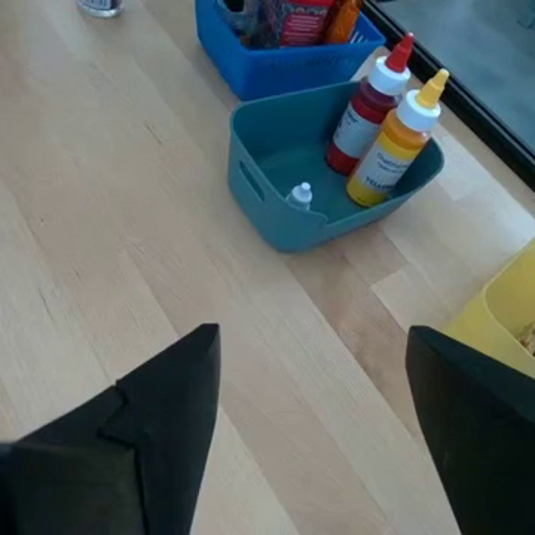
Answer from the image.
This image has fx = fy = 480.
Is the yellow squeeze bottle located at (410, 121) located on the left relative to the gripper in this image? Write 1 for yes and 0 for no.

0

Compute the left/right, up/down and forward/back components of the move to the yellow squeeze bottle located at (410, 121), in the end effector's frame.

Right by 8.1 centimeters, up by 3.2 centimeters, forward by 24.7 centimeters

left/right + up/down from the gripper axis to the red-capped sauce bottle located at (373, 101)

Right by 6.1 centimeters, up by 4.3 centimeters

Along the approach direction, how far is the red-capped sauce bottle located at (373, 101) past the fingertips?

Approximately 27.6 centimeters

